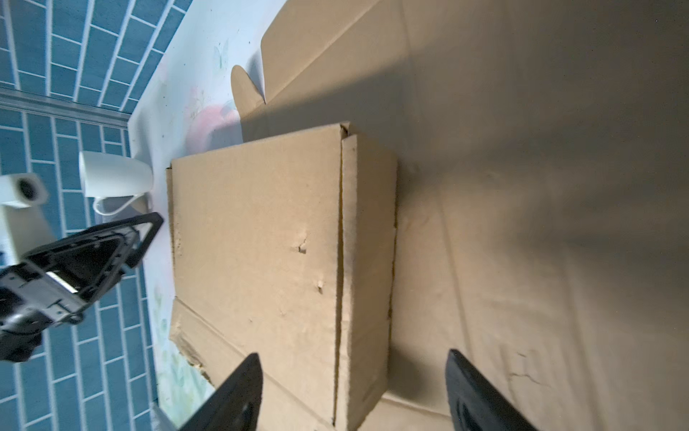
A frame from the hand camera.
Compared with the jaws, is the box @ (261, 243) on the left or the right? Return JSON.
Answer:
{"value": "left"}
How far to go forward till I'm level with the box @ (261, 243), in centimeters? Return JSON.
Answer:
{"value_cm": 9.3}
